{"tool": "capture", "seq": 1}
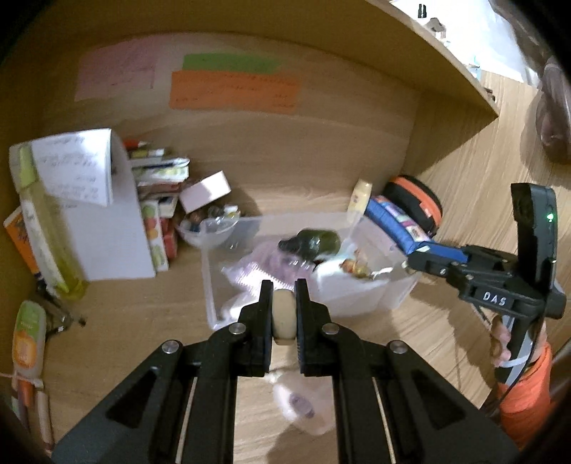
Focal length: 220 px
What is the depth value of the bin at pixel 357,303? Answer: 22.8 centimeters
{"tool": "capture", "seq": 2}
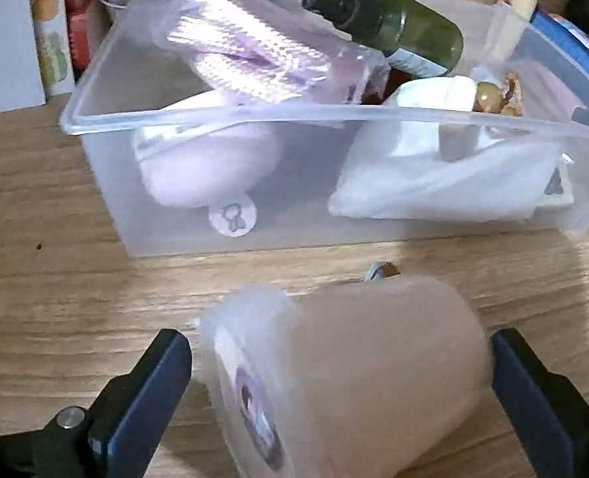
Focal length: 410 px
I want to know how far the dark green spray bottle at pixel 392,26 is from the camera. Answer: 17.3 centimeters
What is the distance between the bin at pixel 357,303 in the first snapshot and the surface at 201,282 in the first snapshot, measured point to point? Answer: 20.4 centimeters
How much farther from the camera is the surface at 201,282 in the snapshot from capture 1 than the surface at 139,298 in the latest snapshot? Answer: 12.9 centimeters
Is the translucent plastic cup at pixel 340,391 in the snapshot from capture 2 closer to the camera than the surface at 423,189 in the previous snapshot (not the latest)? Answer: yes
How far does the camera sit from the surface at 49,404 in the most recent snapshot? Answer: 12.0 centimeters
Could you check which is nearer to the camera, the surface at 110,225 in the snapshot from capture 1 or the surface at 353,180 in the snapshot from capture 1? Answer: the surface at 110,225 in the snapshot from capture 1
